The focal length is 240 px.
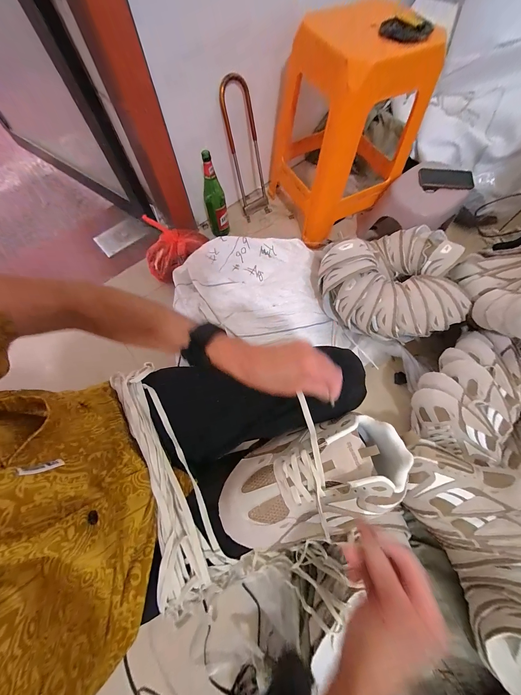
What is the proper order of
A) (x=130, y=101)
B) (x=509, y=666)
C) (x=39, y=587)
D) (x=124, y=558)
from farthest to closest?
(x=130, y=101), (x=509, y=666), (x=124, y=558), (x=39, y=587)

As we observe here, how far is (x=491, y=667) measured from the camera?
41.8cm

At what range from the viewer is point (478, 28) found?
2.465 feet

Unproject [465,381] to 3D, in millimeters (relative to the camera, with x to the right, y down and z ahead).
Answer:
(474, 78, 558)

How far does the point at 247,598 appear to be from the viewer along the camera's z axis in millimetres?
558

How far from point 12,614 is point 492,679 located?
2.432 ft

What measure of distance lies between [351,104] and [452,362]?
665mm

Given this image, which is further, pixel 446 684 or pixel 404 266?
pixel 404 266

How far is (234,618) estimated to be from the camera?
54.6 centimetres

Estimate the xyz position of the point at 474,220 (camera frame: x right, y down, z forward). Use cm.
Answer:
(80.1, -47.5, 90.3)

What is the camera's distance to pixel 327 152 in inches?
26.58

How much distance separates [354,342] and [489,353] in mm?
314

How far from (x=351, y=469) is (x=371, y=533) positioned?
0.240 ft

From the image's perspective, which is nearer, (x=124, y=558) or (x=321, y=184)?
(x=124, y=558)

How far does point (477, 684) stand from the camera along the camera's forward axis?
0.421 metres

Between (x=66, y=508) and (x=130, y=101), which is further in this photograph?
(x=130, y=101)

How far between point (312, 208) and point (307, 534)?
0.888 metres

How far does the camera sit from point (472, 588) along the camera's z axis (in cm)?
45.2

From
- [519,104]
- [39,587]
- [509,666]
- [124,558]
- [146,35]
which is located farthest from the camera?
[519,104]

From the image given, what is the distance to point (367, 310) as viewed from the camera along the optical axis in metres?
0.657

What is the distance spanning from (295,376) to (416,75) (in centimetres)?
82.7

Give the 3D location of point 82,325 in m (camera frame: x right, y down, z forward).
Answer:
(-0.181, -0.022, 0.245)

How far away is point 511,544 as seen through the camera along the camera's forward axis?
42.8 cm
